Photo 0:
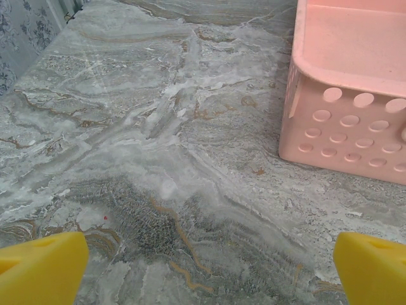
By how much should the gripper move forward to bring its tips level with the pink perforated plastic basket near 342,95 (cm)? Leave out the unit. 5.1
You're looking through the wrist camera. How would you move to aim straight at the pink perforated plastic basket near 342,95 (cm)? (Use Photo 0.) right by 6.4; up by 4.5
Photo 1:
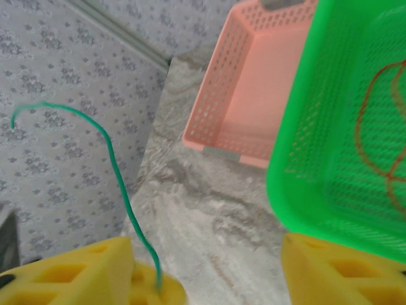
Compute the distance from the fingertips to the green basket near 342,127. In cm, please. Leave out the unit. 32.9
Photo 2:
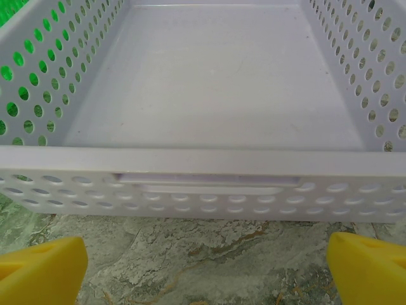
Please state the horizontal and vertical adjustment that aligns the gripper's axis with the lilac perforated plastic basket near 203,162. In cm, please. left by 0.1; up by 3.1
